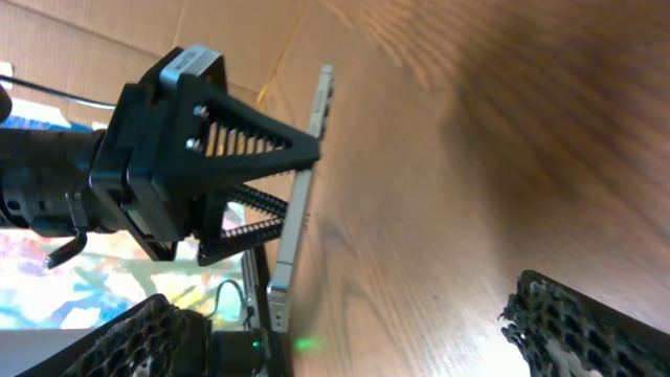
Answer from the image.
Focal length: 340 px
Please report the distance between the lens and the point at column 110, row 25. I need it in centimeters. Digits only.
67.4
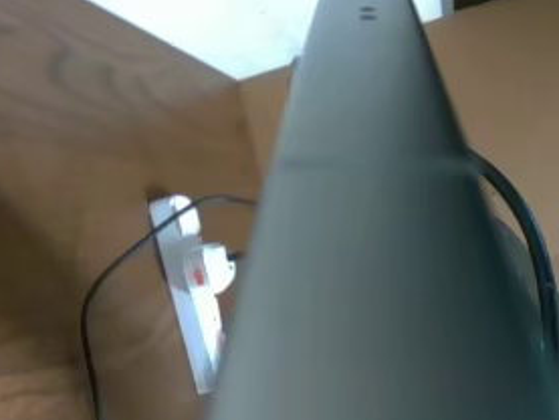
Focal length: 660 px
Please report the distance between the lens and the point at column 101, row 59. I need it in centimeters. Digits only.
70.7
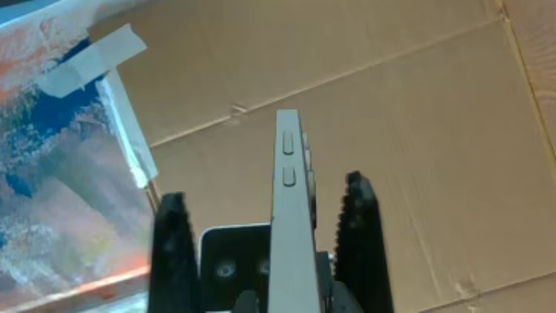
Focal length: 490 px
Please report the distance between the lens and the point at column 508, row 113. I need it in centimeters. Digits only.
72.2
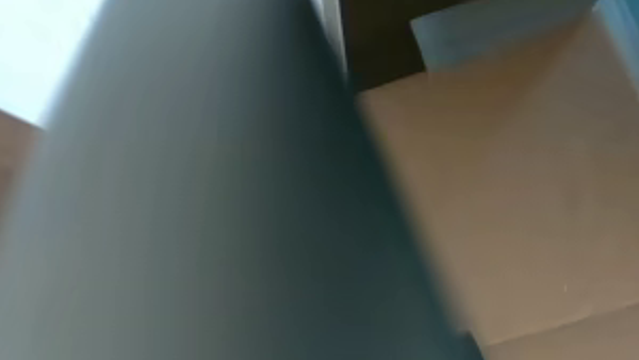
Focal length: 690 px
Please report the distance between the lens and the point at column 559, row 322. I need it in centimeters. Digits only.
105.9
